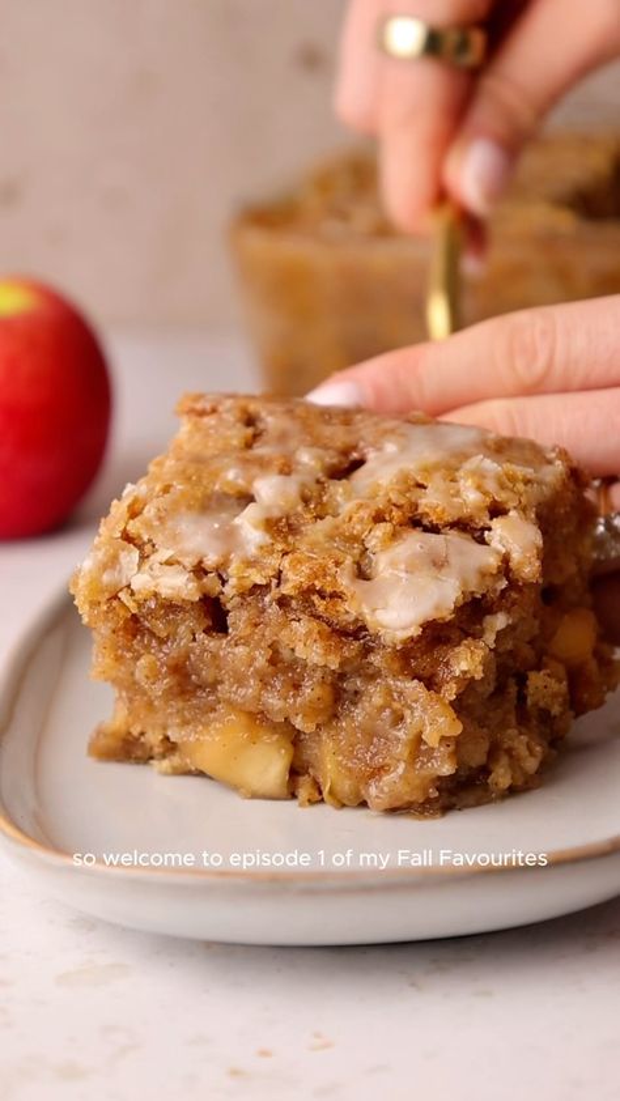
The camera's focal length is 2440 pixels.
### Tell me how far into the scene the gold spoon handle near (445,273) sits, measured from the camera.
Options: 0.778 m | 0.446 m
0.446 m

